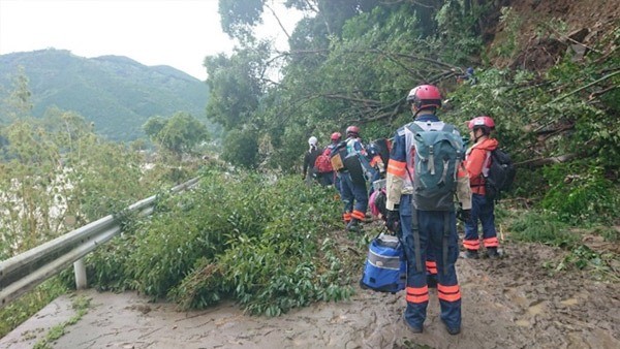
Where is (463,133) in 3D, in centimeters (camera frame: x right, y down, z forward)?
(287, -76, 708)

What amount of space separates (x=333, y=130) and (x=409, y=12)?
235 inches

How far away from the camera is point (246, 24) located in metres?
23.5

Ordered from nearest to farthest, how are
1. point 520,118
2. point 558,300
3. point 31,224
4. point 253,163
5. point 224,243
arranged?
point 558,300 → point 224,243 → point 31,224 → point 520,118 → point 253,163

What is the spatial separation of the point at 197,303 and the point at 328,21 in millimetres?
18284

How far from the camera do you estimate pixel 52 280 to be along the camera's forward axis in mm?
4555

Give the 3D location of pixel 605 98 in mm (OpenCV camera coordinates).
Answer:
(4554, -1172, 5848)

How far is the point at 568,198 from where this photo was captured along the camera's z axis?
539 centimetres

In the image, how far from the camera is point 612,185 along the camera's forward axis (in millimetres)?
5426

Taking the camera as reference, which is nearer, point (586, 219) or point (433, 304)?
point (433, 304)

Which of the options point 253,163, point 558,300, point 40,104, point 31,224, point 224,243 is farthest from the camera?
point 40,104

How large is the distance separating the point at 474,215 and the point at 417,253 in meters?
1.96

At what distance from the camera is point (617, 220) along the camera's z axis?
17.9ft

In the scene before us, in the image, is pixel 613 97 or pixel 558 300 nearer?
pixel 558 300

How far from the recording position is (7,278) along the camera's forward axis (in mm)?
2969

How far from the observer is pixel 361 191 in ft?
21.3

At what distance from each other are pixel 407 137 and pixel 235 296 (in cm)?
237

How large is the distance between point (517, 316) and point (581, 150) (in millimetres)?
3976

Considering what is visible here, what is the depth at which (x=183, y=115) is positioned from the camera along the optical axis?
2562 centimetres

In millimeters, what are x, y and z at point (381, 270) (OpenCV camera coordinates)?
(616, 820, 3248)

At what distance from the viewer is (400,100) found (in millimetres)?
10969

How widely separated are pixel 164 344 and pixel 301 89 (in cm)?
1041
